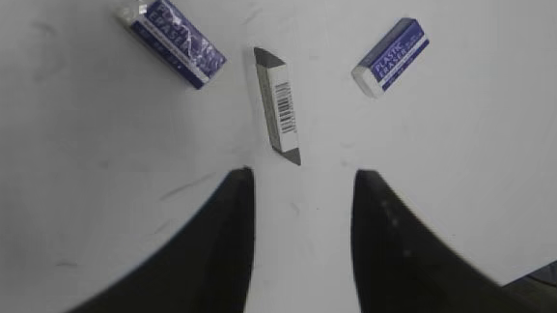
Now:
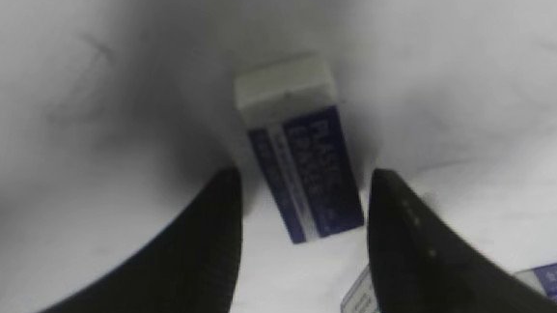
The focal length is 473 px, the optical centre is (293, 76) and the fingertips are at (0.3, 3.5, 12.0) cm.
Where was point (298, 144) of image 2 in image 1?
[158, 22]
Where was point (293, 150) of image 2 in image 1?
[158, 27]
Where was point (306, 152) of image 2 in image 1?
[165, 25]
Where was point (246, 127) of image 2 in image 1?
[128, 24]
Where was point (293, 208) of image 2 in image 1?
[183, 64]
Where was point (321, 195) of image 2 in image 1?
[189, 48]
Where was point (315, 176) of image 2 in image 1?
[178, 38]
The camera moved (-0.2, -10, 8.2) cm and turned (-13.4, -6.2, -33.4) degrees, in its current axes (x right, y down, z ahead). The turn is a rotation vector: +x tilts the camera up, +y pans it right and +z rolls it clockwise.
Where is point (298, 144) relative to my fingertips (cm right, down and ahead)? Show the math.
Match in image 1: (158, 22)
Lens distortion: small
With the camera's turn undone = (158, 22) rotated by (13.4, 6.2, 33.4) degrees = (288, -143)
Parallax in y = -143 - 144 = -287 px
Pixels from centre = -143 - 76 = -219 px
Depth = (focal length * move down - pixels from centre * move ahead) / parallax = (473 * (-10) - (-219) * 8.2) / (-287) = (-4730 - (-1795.8)) / (-287) = -2934.2 / (-287) = 10.2 cm
Right of the camera = (x - centre x) * depth / focal length = (298 - 293) * 10.2 / 473 = 0.1 cm
Down from the camera = (y - centre y) * depth / focal length = (144 - 76) * 10.2 / 473 = 1.5 cm
From the fingertips = (right, down, depth) - fingertips = (0.1, 1.5, 10.2) - (0.3, 3.5, 12.0) = (-0.2, -2.0, -1.8) cm
Between the fingers? no
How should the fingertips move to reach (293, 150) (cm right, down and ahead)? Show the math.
Match in image 1: (158, 27)
Lens distortion: small
With the camera's turn undone = (158, 27) rotated by (13.4, 6.2, 33.4) degrees = (286, -138)
Parallax in y = -138 - 150 = -288 px
Pixels from centre = -138 - 76 = -214 px
Depth = (focal length * move down - pixels from centre * move ahead) / parallax = (473 * (-10) - (-214) * 8.2) / (-288) = (-4730 - (-1754.8)) / (-288) = -2975.2 / (-288) = 10.3 cm
Right of the camera = (x - centre x) * depth / focal length = (293 - 293) * 10.3 / 473 = 0.0 cm
Down from the camera = (y - centre y) * depth / focal length = (150 - 76) * 10.3 / 473 = 1.6 cm
From the fingertips = (right, down, depth) - fingertips = (0.0, 1.6, 10.3) - (0.3, 3.5, 12.0) = (-0.3, -1.9, -1.7) cm
Between the fingers? no
